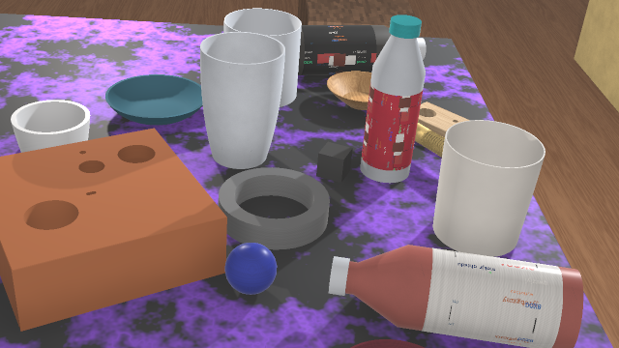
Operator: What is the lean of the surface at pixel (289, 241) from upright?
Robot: 0 deg
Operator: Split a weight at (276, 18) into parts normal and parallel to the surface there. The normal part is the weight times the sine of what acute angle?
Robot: 0 deg
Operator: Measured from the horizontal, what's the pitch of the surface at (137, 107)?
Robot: 2 deg
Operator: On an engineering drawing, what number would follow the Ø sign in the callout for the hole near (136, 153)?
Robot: 3.4 cm
